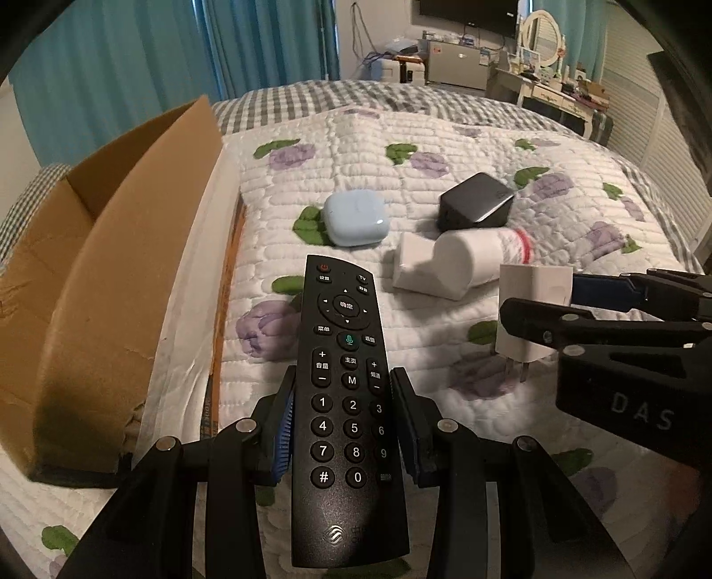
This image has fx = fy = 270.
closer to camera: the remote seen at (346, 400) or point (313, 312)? the remote seen at (346, 400)
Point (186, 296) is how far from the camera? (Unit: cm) 10.9 centimeters
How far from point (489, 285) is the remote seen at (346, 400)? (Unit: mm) 141 millimeters
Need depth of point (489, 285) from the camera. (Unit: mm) 179 millimeters
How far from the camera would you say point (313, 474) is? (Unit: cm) 7.7 centimeters
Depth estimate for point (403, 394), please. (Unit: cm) 9.5 centimeters
